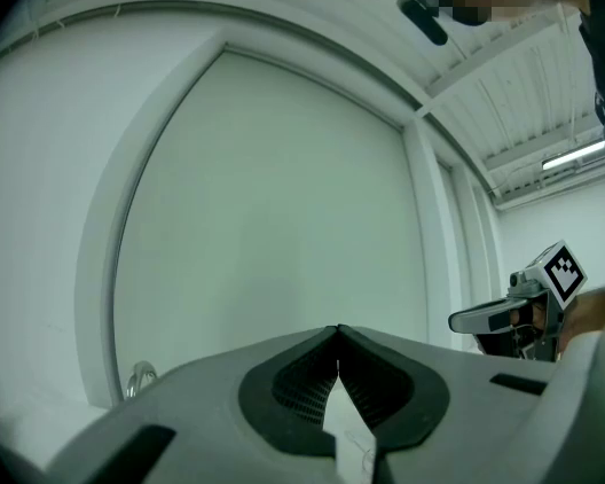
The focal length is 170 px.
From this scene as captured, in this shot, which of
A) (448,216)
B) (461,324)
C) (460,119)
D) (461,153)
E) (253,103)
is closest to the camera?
(461,324)

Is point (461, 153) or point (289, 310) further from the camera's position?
point (461, 153)

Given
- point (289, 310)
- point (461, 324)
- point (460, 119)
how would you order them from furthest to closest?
point (460, 119) > point (289, 310) > point (461, 324)

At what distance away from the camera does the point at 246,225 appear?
617 mm

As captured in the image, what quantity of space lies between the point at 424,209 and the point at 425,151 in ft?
1.691

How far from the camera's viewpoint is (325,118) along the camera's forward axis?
910 mm

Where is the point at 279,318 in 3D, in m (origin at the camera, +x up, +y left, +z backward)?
(-0.268, 0.087, -0.584)

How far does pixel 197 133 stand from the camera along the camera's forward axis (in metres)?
0.608

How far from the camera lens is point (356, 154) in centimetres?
94.1

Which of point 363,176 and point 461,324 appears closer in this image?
point 461,324

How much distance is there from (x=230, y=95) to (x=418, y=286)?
1.513 m

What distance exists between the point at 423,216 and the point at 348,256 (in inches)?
30.22

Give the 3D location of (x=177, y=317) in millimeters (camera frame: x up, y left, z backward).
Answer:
(-231, 398, -469)

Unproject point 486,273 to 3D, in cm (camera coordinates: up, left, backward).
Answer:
(-34.3, -190.0, -119.7)

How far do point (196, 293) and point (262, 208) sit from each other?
373mm

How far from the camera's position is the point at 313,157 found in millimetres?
800

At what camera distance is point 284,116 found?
79.3 cm

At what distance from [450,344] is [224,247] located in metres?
1.331

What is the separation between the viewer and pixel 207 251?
550 millimetres

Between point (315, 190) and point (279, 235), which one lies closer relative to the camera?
point (279, 235)

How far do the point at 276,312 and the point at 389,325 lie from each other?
0.582 metres

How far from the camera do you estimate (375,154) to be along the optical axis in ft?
3.348

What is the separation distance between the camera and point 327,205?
0.767 meters
